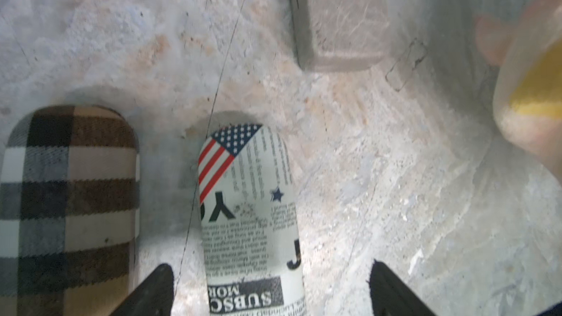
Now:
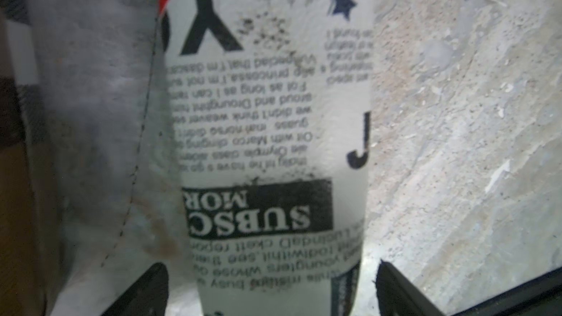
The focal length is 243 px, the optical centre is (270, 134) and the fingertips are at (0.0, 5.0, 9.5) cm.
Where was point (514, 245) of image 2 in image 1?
out of view
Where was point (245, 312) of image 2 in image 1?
out of view
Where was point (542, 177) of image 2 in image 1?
[452, 260]
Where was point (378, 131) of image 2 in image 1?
[321, 239]
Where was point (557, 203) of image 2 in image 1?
[473, 279]
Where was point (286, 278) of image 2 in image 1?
out of view
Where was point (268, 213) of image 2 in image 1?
[250, 297]
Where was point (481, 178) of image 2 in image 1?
[402, 264]
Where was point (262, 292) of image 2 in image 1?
out of view
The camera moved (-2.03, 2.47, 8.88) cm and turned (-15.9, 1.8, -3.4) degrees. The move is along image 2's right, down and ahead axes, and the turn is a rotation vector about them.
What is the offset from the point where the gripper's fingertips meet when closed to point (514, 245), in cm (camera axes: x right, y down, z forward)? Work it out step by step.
Same point in image 1: out of view, so can't triangulate
Depth by eye ≈ 15.5 cm
Right of the camera ≈ 15.7 cm
Down from the camera ≈ 6.7 cm
From the fingertips = (right, down, depth) - fingertips = (15.7, 6.7, 15.5) - (0.0, 5.0, 9.5) = (15.7, 1.7, 6.0) cm
Is that point where the fingertips would close? no
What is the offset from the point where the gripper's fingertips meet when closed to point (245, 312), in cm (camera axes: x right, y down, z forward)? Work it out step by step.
Same point in image 1: out of view, so can't triangulate
Depth by eye ≈ 7.8 cm
Right of the camera ≈ -0.8 cm
Down from the camera ≈ 5.4 cm
From the fingertips = (right, down, depth) - fingertips = (-0.8, 5.4, 7.8) - (0.0, 5.0, 9.5) = (-0.8, 0.4, -1.7) cm
Is that point where the fingertips would close? yes
